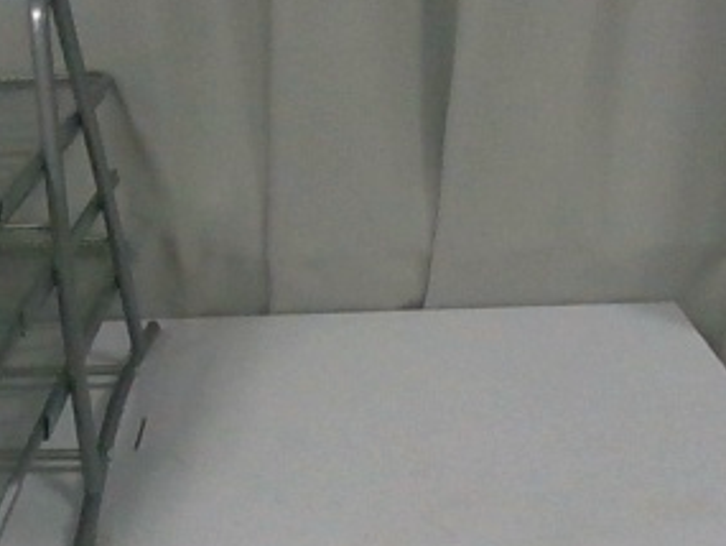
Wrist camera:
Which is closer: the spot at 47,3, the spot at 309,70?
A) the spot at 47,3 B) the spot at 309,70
A
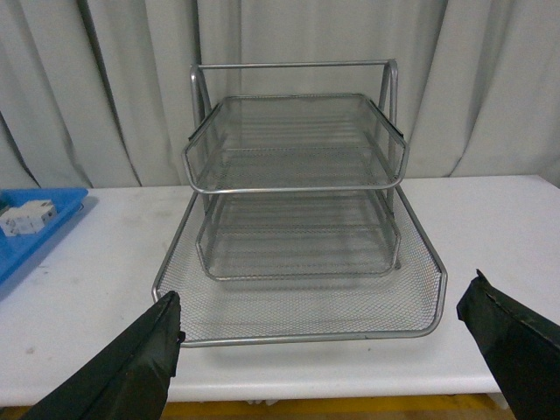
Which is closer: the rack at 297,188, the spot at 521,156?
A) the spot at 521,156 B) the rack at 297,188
B
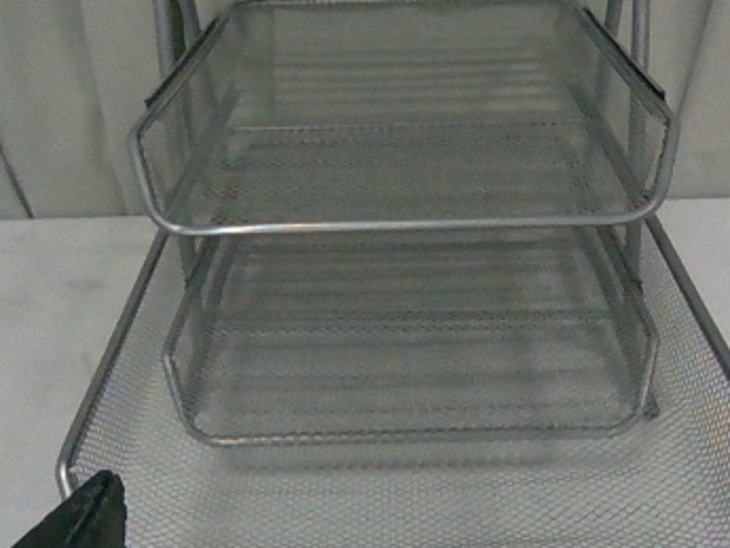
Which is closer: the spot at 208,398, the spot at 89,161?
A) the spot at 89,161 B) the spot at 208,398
B
